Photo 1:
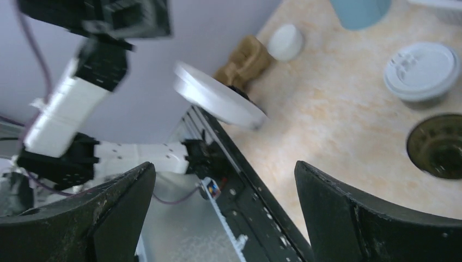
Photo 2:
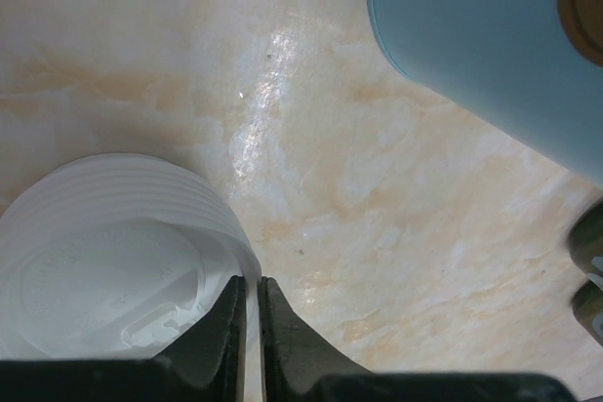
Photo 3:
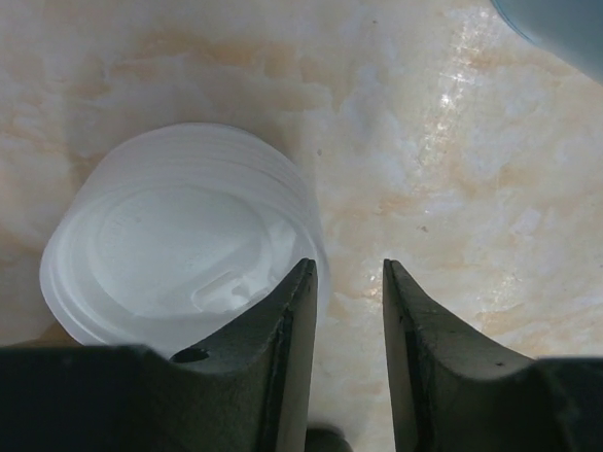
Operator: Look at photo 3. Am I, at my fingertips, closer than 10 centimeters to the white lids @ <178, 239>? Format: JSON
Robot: {"value": true}
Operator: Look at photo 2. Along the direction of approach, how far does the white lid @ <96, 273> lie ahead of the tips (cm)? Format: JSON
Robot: {"value_cm": 0.7}
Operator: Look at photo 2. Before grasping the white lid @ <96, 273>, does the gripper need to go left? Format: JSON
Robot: {"value": true}
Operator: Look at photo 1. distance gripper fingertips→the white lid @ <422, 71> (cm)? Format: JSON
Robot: {"value_cm": 35.4}
